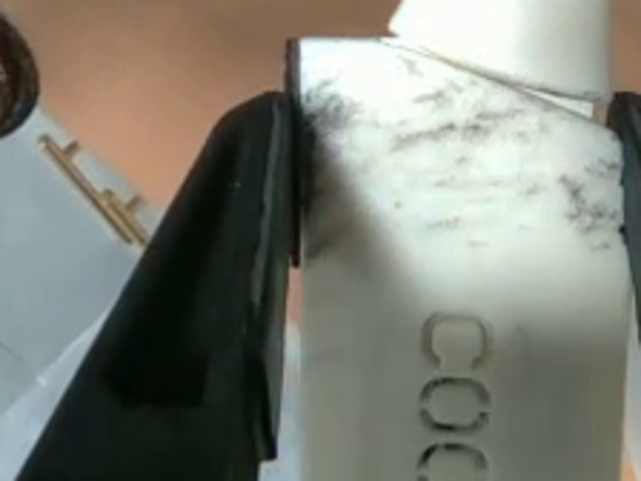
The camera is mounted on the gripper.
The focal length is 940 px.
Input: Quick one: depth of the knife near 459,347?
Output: Maybe 131 mm.
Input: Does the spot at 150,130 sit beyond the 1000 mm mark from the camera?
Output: Nope
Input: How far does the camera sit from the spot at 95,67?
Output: Close to 635 mm.
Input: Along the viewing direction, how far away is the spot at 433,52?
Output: The camera is 132 mm from the spot at 433,52.
